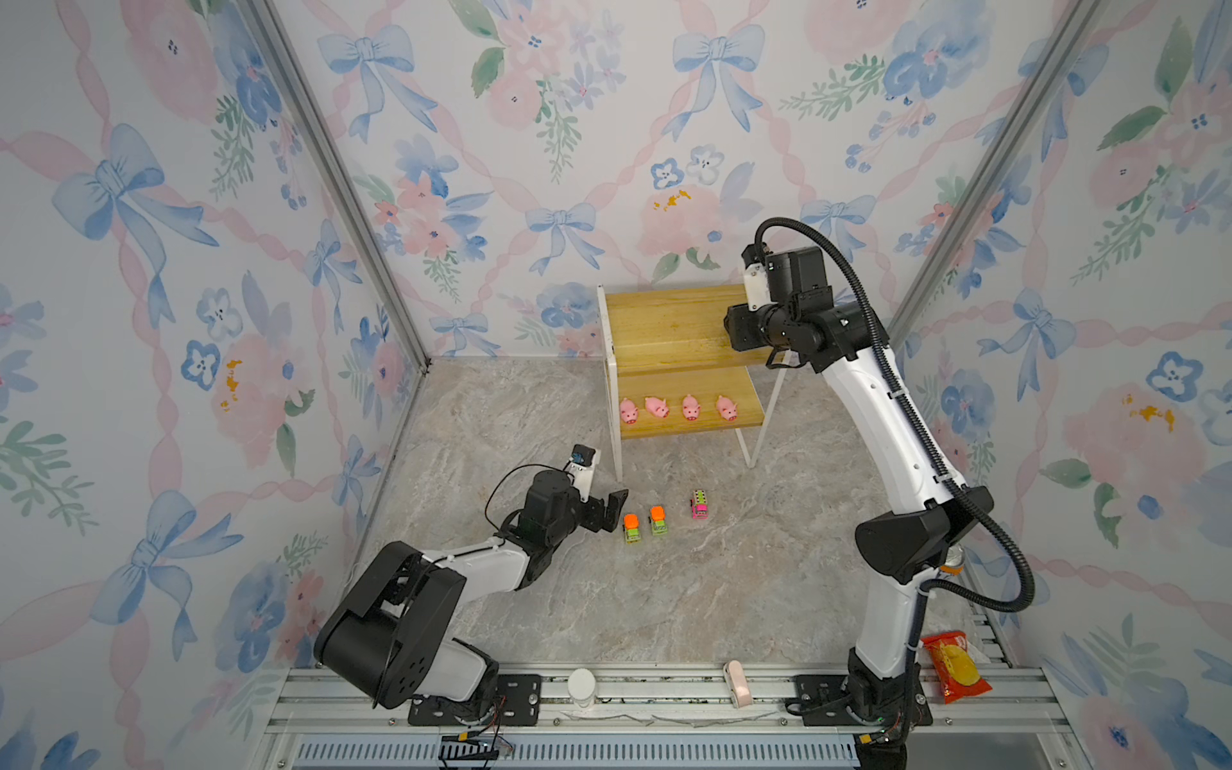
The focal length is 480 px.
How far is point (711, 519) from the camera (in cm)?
95.7
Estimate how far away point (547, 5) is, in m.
0.717
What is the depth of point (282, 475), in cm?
76.4
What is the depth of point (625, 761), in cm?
71.4
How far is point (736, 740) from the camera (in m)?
0.731
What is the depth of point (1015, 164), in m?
0.835
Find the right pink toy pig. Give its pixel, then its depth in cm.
(726, 408), 89.7 cm
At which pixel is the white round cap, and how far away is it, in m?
(582, 683), 0.706 m
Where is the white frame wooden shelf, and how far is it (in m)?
(674, 370), 0.768 m
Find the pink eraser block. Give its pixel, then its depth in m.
(735, 670), 0.756 m
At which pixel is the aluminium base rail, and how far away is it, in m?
(951, 719), 0.740 m
